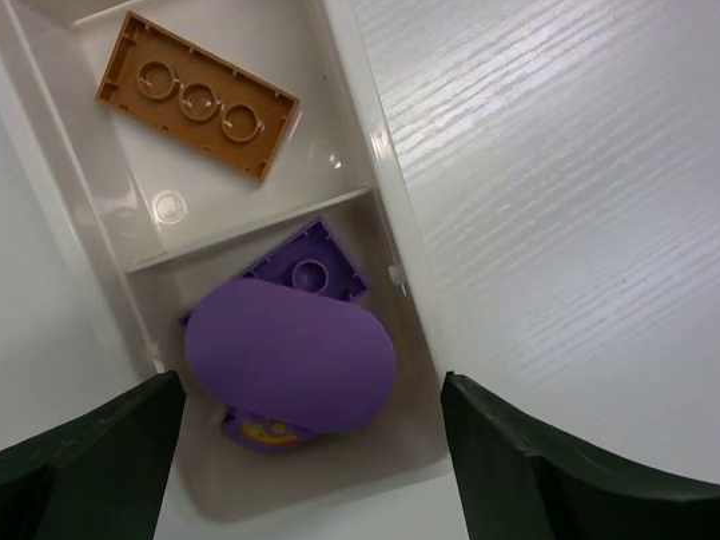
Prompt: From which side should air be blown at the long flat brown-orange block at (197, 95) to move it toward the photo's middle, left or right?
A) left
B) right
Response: A) left

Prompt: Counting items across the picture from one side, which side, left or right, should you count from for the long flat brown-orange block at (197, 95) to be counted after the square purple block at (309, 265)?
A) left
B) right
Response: B) right

